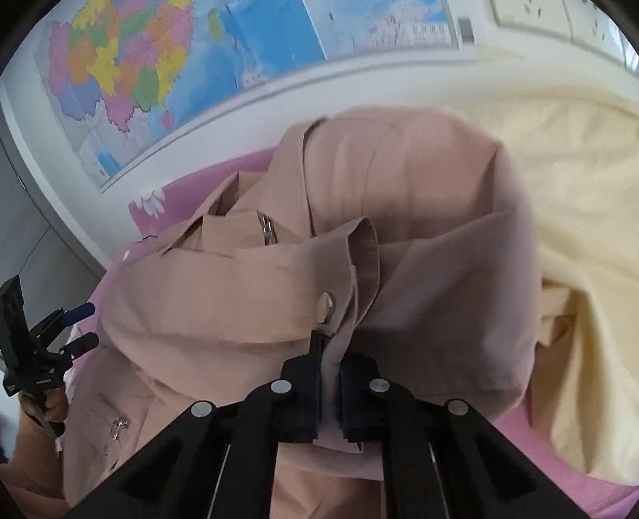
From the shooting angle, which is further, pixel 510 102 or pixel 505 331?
pixel 510 102

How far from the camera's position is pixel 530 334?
60 millimetres

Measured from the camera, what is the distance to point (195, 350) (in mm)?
153

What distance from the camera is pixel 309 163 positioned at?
151 mm

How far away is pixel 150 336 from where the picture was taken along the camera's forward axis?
0.175 m

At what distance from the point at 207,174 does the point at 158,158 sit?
14.3 centimetres

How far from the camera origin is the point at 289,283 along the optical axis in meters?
0.138

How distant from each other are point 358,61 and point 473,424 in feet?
0.937

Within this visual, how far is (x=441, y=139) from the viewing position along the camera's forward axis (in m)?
0.108

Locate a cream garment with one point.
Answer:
[582,253]

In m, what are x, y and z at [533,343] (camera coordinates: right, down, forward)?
(0.072, 0.027, 0.060)

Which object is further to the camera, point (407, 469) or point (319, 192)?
point (319, 192)

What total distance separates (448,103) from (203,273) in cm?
28.0

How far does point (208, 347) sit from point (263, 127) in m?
0.267

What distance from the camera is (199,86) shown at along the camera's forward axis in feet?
0.857

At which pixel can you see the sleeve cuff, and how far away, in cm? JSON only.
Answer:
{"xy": [345, 278], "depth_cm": 10.6}

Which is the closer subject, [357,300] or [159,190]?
[357,300]

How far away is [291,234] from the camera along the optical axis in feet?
0.515

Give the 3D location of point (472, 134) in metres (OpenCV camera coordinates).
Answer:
(0.076, -0.064, 0.101)
